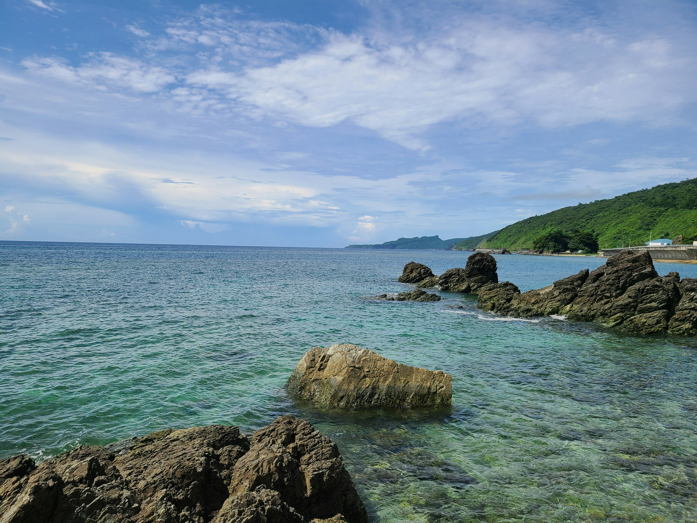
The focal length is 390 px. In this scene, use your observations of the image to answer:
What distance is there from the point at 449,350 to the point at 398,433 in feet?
34.6

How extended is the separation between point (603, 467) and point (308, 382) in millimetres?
8855

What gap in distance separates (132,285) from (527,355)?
42.9 metres

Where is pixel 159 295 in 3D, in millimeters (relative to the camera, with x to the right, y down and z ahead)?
(-18540, 3308, 38156)

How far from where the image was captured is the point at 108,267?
236 ft

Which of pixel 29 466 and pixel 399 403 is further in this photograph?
pixel 399 403

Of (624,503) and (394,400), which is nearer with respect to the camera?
(624,503)

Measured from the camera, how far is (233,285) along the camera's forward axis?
163 feet

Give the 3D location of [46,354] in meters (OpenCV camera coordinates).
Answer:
(-13.92, 4.28, 17.88)

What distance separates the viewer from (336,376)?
528 inches

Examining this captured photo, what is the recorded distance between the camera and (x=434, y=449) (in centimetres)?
1031

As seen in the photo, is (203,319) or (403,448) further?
(203,319)

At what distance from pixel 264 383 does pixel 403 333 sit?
11604 mm

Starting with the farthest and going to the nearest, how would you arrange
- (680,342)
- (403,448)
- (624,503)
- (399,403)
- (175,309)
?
(175,309) → (680,342) → (399,403) → (403,448) → (624,503)

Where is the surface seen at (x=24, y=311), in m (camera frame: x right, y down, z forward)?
(-22.57, 3.51, 27.08)

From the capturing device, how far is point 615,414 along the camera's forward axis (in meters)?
12.4

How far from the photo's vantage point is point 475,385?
1530 centimetres

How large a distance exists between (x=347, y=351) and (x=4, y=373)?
535 inches

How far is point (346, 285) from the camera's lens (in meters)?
53.7

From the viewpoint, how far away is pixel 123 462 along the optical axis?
7.59 m

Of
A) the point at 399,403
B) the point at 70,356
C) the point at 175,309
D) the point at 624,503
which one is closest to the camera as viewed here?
the point at 624,503

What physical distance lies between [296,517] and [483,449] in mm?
6271

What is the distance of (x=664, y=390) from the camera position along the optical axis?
14.8 metres
